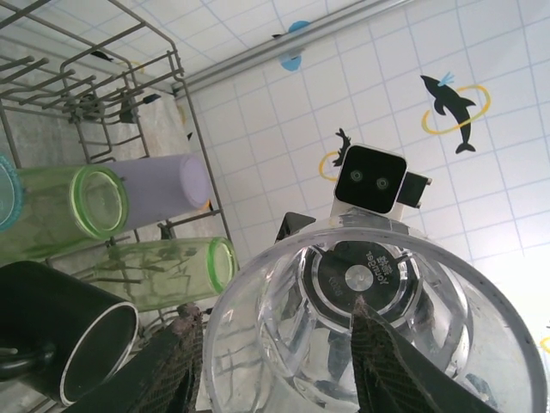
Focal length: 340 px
Q: Does nudging the black mug toward the left edge of the picture mean closing in on the lavender tumbler sideways?
A: no
Q: Printed on a clear overhead transparency and flipped over, which side of the black mug would the lavender tumbler show up on, right or left?
A: left
Q: Would it be incorrect to say the lavender tumbler sits farther from the lens than the black mug?
A: no
Q: Sweeping upward from the bottom border of the picture, would the lavender tumbler be reached after the black mug?
A: yes
Q: Would it be a mistake to say the black mug is farther from the camera than the lavender tumbler?
A: yes
Q: If the picture were flipped upside down, would the black mug be above the lavender tumbler?
A: yes
